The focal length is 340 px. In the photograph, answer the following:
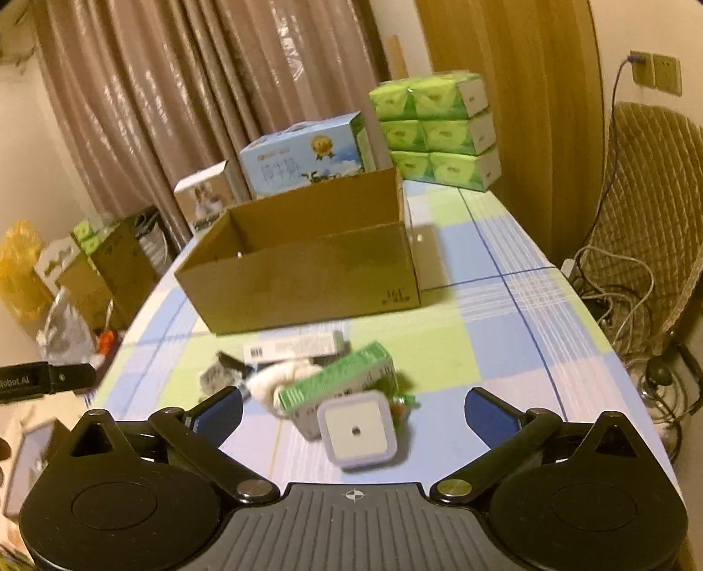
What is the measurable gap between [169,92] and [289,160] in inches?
48.23

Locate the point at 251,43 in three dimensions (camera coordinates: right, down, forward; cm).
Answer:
(-46.4, -114.0, 125.0)

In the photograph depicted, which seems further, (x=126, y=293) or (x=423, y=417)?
(x=126, y=293)

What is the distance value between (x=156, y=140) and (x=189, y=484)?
74.63 inches

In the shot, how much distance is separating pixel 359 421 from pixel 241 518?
0.253 meters

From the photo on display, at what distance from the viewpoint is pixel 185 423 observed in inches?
3.29

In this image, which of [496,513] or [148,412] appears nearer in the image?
[496,513]

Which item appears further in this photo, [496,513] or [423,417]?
[423,417]

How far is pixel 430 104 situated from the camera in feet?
2.055

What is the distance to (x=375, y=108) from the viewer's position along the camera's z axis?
29.57 inches

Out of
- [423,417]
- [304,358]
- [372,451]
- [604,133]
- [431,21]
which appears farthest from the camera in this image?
[604,133]

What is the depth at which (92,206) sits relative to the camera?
5.437 feet

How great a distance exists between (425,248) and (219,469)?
1.760 feet

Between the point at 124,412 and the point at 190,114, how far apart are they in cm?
150.9

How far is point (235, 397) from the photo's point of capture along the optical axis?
0.366ft

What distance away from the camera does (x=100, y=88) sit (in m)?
1.236

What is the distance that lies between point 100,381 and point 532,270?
1.306 meters

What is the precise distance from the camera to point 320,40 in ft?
4.219

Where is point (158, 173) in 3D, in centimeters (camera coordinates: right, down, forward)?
(-102.4, -61.6, 154.6)

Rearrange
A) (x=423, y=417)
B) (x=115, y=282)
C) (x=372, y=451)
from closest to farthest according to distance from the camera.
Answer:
(x=372, y=451)
(x=423, y=417)
(x=115, y=282)

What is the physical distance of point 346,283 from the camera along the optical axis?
0.437 m

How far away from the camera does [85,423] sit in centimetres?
6.3

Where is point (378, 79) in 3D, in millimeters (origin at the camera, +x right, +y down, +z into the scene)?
(124, -963, 1378)
